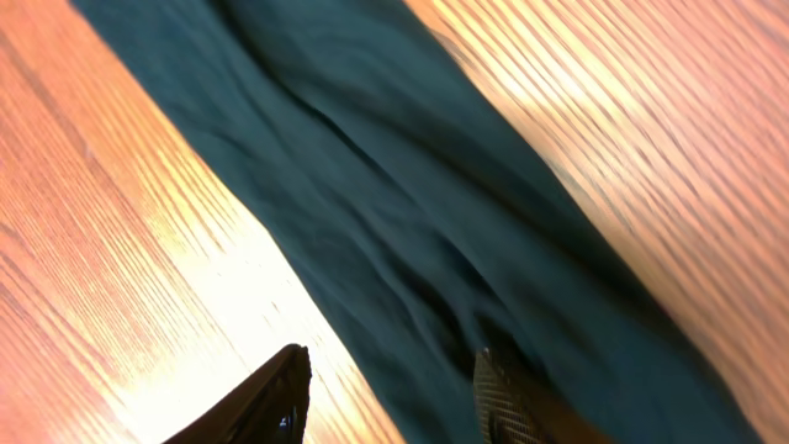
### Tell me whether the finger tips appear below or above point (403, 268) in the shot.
In the shot, the finger tips are below point (403, 268).

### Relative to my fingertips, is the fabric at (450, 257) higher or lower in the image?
The fabric at (450, 257) is higher in the image.

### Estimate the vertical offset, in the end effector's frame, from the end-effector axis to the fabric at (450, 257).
Move 21 mm down.

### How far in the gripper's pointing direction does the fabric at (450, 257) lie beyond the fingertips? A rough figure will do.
About 89 mm along the axis.

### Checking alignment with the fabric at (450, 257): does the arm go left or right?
The fabric at (450, 257)? right.

